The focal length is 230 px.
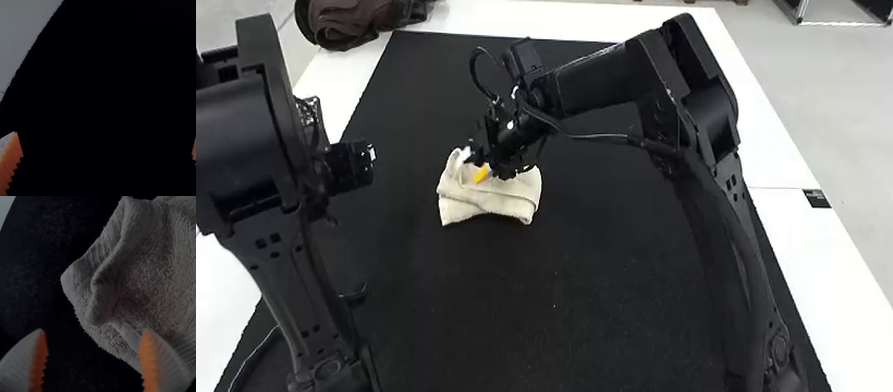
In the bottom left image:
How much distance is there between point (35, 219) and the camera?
296 mm

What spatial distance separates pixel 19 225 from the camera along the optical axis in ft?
1.072

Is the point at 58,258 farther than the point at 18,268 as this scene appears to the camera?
No

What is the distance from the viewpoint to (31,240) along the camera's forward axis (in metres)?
0.298

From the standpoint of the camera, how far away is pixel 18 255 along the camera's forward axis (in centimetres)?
31.9

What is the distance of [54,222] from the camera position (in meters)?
0.265

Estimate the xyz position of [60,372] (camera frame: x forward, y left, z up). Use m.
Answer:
(0.242, 0.042, -0.090)

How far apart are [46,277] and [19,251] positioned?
8.6cm

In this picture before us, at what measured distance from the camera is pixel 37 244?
0.287 metres

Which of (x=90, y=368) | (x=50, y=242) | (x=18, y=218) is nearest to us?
(x=90, y=368)

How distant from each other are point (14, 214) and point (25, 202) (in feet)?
0.112

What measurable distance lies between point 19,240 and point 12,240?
0.079ft

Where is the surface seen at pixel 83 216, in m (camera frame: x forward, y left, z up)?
(0.232, 0.016, 0.085)

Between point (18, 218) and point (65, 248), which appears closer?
point (65, 248)

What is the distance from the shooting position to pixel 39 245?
0.283 metres

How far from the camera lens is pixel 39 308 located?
0.899ft

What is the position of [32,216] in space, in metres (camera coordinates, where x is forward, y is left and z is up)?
(0.304, 0.096, 0.116)

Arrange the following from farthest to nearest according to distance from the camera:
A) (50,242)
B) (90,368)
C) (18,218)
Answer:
(18,218) → (50,242) → (90,368)

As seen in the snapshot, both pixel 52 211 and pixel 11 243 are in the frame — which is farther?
pixel 11 243

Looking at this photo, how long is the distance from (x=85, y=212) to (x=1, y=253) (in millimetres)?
206

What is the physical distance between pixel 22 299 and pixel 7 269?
0.072m

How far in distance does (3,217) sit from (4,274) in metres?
0.154

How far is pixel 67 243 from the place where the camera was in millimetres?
246
